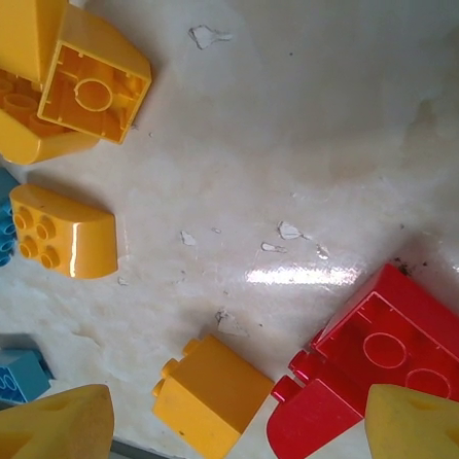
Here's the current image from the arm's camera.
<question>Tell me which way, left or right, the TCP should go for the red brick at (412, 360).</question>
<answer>right</answer>
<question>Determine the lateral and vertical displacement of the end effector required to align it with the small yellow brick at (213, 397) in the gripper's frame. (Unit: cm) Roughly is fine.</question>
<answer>1 left; 5 down</answer>
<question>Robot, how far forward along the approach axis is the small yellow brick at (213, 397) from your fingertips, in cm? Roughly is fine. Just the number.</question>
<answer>5</answer>
